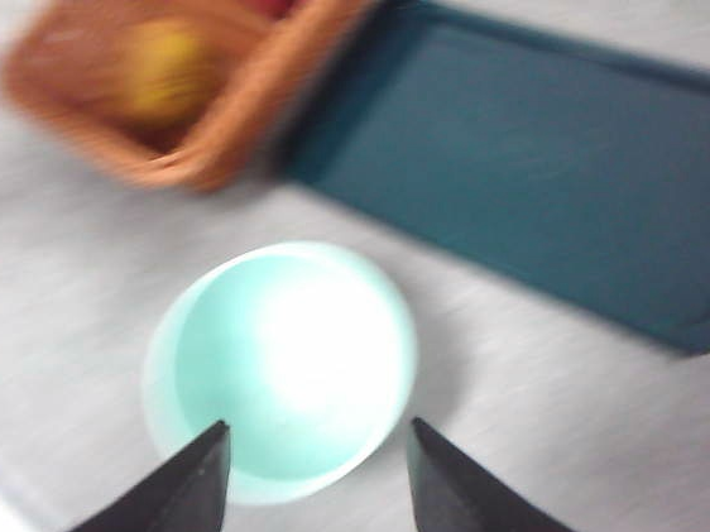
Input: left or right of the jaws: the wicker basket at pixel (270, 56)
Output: The wicker basket at pixel (270, 56)? left.
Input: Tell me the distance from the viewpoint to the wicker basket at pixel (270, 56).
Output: Maybe 12.7 inches.
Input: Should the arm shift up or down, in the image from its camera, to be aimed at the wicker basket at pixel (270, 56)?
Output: The gripper should go up.
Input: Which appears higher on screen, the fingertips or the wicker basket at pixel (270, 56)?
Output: In the image, the wicker basket at pixel (270, 56) appears higher than the fingertips.
